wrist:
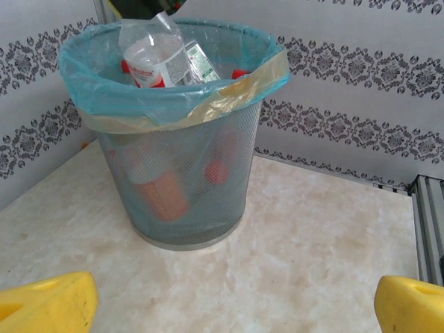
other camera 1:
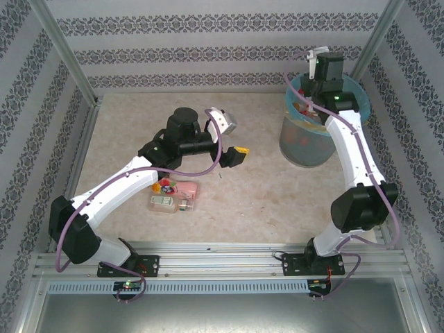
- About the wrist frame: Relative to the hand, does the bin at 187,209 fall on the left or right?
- left
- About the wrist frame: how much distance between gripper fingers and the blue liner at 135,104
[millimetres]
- 228 millimetres
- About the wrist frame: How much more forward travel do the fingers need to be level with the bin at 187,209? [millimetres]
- 282 millimetres
